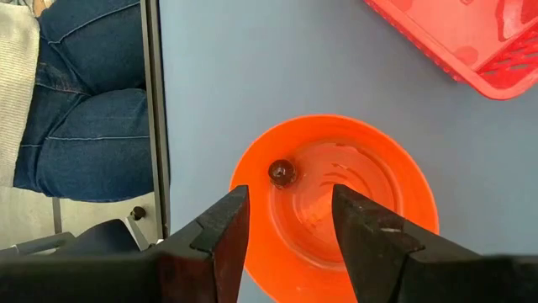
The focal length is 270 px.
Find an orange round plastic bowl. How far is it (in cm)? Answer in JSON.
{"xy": [339, 151], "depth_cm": 18.6}
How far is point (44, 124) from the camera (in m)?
0.457
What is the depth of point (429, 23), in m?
0.163
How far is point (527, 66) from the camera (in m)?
0.112
